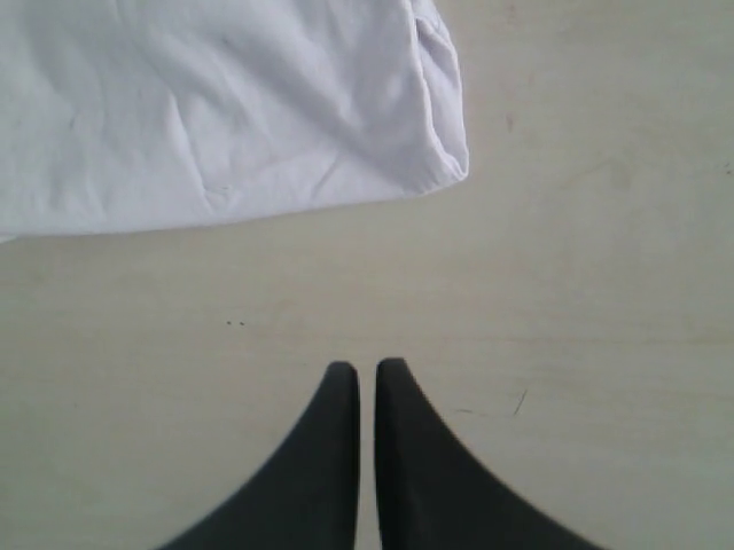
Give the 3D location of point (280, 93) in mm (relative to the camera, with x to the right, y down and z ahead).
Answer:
(-36, -68, 246)

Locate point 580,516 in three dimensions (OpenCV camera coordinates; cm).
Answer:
(9.8, 12.1, 25.8)

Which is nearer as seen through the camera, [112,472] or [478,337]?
[478,337]

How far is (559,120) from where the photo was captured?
0.747ft

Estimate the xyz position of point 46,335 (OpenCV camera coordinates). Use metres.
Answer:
(-0.171, 0.046, 0.307)

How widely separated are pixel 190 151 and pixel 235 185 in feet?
0.085

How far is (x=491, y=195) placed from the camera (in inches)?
9.41

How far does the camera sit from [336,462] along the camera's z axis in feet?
0.260

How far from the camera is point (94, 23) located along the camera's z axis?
260mm

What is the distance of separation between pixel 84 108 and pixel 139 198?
0.049 m

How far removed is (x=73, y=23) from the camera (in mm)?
262

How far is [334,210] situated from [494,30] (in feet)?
0.328

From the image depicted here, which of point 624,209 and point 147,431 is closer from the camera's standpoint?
point 624,209

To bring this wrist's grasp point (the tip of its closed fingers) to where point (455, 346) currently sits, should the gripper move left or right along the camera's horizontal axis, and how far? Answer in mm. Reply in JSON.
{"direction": "right", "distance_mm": 40}

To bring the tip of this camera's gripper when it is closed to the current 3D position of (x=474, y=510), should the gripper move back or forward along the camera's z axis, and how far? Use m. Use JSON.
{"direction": "back", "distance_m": 0.053}

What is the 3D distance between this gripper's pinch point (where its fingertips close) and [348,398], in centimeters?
2.3

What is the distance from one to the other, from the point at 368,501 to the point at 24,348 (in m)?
0.275

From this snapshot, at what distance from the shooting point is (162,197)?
0.889 ft

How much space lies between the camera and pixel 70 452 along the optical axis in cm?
31.7

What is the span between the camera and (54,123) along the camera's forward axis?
0.275 meters

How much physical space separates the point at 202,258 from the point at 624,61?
20.3 cm

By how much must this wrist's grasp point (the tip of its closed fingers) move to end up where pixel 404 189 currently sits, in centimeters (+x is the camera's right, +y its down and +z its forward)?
(1.6, -6.0, 12.5)

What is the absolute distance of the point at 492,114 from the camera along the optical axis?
23.3 cm

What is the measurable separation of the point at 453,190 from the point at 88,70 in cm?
17.8
